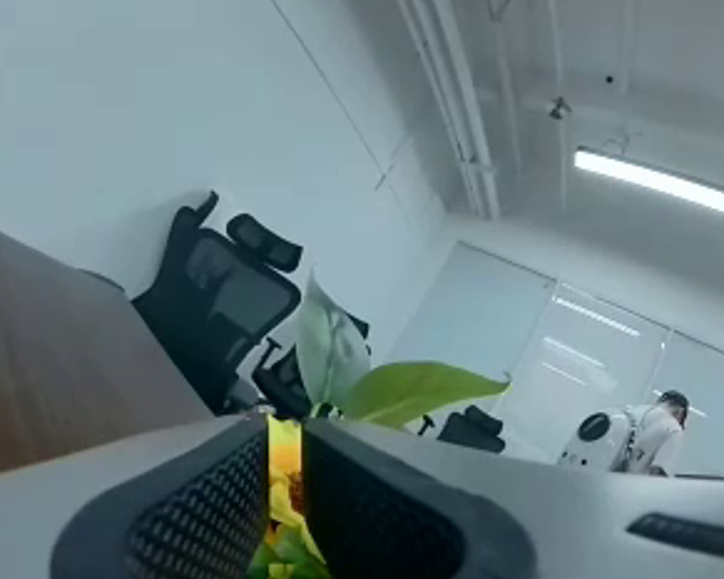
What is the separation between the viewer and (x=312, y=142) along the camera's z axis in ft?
7.06

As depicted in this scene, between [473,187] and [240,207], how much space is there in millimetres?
2290

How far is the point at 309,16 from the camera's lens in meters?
1.72

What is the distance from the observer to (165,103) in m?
1.37

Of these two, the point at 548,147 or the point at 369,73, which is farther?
the point at 548,147

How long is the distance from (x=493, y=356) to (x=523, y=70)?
2.54m

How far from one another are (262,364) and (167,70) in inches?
67.09

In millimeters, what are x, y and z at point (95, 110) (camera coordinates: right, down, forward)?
(-1058, -704, 1156)

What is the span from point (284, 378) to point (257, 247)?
1202 mm

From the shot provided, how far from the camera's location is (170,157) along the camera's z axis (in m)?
1.51

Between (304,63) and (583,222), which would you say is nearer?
(304,63)

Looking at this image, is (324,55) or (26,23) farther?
(324,55)

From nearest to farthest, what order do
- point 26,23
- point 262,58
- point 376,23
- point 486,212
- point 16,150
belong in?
point 26,23, point 16,150, point 262,58, point 376,23, point 486,212

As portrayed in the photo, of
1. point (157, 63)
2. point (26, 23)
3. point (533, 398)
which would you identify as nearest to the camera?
point (26, 23)

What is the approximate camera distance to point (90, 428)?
0.26m

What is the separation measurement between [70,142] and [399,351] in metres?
3.18

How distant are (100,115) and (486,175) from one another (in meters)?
2.86

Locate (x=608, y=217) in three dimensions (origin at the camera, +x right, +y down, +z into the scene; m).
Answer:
(2.370, -0.611, 3.347)

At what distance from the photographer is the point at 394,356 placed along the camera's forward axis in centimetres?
367.7

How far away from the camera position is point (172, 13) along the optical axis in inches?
47.03

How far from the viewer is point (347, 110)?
2268 mm

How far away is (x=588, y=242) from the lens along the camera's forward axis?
3.37 m

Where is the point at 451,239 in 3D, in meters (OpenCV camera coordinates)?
(0.923, -0.494, 3.852)
